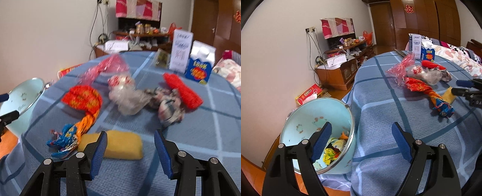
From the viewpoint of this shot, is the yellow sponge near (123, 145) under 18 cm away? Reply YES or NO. YES
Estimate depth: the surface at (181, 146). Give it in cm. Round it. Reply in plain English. Roughly 14 cm.
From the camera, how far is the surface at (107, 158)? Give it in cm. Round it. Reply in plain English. Approximately 13 cm.
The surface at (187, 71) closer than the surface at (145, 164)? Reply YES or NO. NO
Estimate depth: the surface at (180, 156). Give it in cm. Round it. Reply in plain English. It's 7 cm away.
